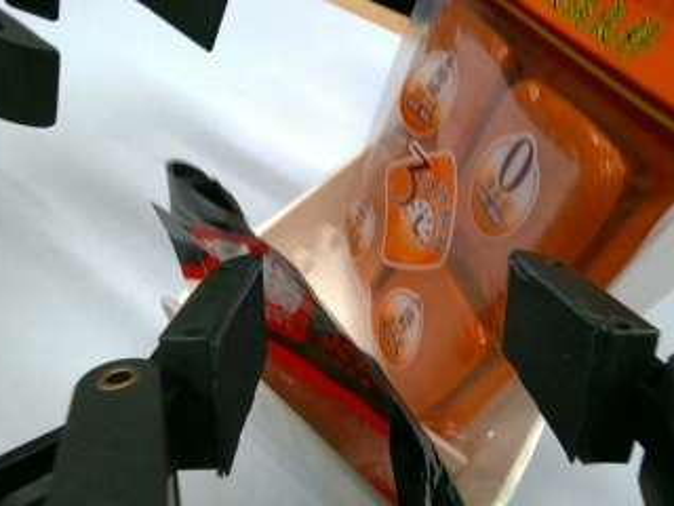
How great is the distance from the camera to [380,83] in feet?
1.34

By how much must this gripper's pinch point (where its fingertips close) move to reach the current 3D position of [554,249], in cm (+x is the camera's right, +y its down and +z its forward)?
(5.4, -0.7, 2.4)

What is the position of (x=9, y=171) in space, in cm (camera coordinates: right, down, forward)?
(-22.0, -5.5, 31.1)

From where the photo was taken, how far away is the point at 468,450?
0.580 feet

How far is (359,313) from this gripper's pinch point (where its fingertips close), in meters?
0.15

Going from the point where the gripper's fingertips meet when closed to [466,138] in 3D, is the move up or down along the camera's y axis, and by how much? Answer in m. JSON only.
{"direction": "up", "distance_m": 0.051}

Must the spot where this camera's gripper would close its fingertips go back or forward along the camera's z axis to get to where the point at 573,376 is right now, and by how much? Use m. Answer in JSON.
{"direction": "back", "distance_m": 0.039}

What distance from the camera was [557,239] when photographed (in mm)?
135

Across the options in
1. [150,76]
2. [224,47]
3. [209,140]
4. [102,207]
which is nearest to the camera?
[102,207]

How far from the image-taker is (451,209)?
18.0 cm

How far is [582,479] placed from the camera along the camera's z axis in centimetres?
22.4

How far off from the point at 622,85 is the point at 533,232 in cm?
4.7

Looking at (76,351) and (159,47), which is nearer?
(76,351)

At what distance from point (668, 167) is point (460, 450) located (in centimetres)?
12.5

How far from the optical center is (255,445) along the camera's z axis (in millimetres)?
216

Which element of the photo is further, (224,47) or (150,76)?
(224,47)

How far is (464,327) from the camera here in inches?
6.71

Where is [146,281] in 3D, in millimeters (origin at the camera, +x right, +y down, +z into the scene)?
(-110, 17, 268)

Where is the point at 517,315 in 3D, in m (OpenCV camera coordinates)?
(0.037, 0.013, 0.093)

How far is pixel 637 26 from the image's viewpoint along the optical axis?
120 millimetres

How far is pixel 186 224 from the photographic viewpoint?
131mm

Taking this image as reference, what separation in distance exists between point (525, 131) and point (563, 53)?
0.082ft

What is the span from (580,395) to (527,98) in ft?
0.36

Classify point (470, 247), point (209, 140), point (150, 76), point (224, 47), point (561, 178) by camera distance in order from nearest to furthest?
point (561, 178), point (470, 247), point (209, 140), point (150, 76), point (224, 47)

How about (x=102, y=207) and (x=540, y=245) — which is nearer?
(x=540, y=245)

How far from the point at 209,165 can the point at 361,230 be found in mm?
144

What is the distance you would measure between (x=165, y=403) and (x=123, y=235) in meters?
0.25
